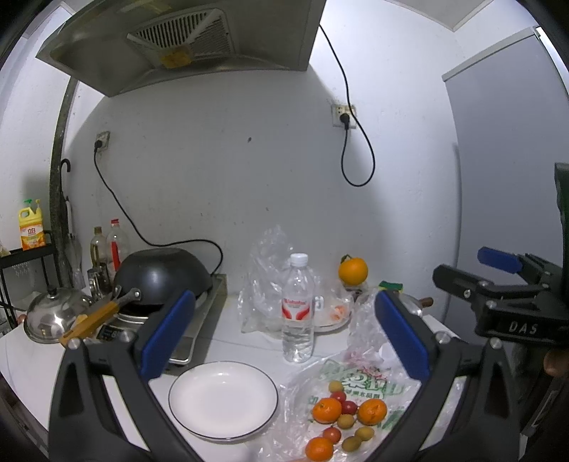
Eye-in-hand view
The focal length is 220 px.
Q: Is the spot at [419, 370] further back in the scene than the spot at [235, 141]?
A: Nope
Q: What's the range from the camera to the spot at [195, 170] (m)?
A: 0.691
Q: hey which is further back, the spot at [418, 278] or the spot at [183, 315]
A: spot at [418, 278]
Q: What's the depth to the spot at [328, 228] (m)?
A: 0.732
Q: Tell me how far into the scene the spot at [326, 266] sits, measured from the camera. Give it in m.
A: 0.747
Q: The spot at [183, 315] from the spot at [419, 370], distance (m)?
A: 0.114
